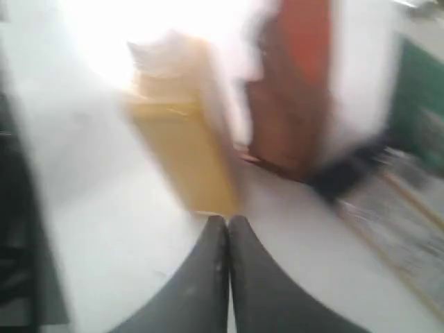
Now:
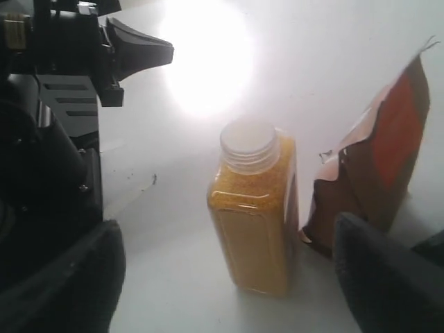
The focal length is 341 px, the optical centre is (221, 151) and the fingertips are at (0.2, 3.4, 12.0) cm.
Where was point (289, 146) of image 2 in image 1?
[199, 48]
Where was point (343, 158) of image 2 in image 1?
[264, 48]
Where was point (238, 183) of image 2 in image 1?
[157, 88]
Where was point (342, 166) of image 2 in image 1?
[265, 60]
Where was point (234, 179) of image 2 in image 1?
[150, 84]
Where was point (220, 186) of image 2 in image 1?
[137, 95]
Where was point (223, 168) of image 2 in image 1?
[138, 75]
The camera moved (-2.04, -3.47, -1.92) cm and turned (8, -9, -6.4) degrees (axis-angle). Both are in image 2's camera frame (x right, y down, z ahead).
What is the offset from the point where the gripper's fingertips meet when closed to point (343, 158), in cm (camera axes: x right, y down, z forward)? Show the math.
In image 1: (264, 48)
Lens distortion: small
Without the rotation = (264, 48) rotated by (-8, 9, 6.4) degrees = (327, 104)
Disparity in y = 104 - 158 = -54 px
Pixels from centre = 104 - 151 = -47 px
Depth = (focal length * move down - pixels from centre * move ahead) / disparity = (341 * (-3.47) - (-47) * (-1.92)) / (-54) = (-1183.27 - 90.24) / (-54) = -1273.51 / (-54) = 23.6 cm
Right of the camera = (x - centre x) * depth / focal length = (343 - 221) * 23.6 / 341 = 8.4 cm
Down from the camera = (y - centre y) * depth / focal length = (158 - 151) * 23.6 / 341 = 0.5 cm
Offset = (right, down, depth) - fingertips = (8.4, 0.5, 23.6) - (0.2, 3.4, 12.0) = (8.2, -2.9, 11.6) cm
Between the fingers? no
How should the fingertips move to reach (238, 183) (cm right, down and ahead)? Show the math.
In image 1: (157, 88)
Lens distortion: small
Without the rotation = (157, 88) rotated by (-8, 9, 6.4) degrees = (216, 133)
Disparity in y = 133 - 183 = -50 px
Pixels from centre = 133 - 151 = -18 px
Depth = (focal length * move down - pixels from centre * move ahead) / disparity = (341 * (-3.47) - (-18) * (-1.92)) / (-50) = (-1183.27 - 34.56) / (-50) = -1217.83 / (-50) = 24.4 cm
Right of the camera = (x - centre x) * depth / focal length = (238 - 221) * 24.4 / 341 = 1.2 cm
Down from the camera = (y - centre y) * depth / focal length = (183 - 151) * 24.4 / 341 = 2.3 cm
Offset = (right, down, depth) - fingertips = (1.2, 2.3, 24.4) - (0.2, 3.4, 12.0) = (1.0, -1.1, 12.4) cm
Between the fingers? no
